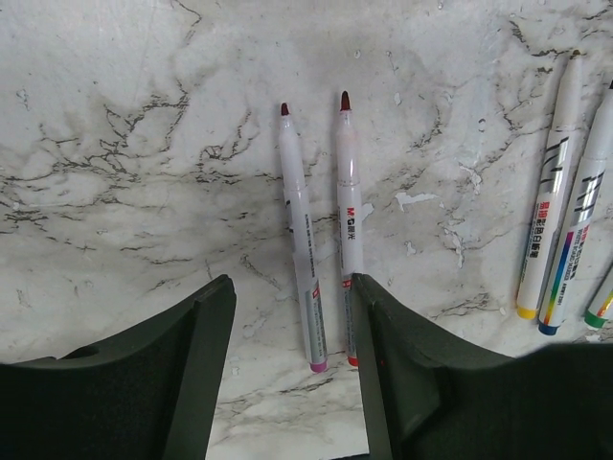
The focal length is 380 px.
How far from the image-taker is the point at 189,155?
0.15 m

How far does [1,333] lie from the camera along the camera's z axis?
16.9 centimetres

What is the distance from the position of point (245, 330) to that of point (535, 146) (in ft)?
0.53

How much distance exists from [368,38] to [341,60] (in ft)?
0.04

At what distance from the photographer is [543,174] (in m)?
0.17

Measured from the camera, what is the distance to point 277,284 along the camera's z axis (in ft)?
0.59

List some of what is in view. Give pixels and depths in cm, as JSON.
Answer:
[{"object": "purple pen", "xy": [302, 251], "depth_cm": 16.3}]

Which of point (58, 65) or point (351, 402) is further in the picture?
point (351, 402)

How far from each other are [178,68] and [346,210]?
8.3cm

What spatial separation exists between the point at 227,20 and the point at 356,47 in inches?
1.88

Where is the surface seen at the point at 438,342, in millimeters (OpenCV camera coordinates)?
(27, 23, 80)

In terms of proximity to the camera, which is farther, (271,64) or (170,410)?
(271,64)

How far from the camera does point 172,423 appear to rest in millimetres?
79

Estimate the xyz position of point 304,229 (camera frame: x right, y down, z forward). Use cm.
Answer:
(-0.3, -0.2, 15.9)

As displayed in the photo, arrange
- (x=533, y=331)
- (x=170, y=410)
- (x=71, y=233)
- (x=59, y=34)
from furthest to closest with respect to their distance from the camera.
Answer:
1. (x=533, y=331)
2. (x=71, y=233)
3. (x=59, y=34)
4. (x=170, y=410)

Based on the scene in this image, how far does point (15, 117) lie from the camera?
5.27 inches

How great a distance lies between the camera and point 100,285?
166mm

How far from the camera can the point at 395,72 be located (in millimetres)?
146
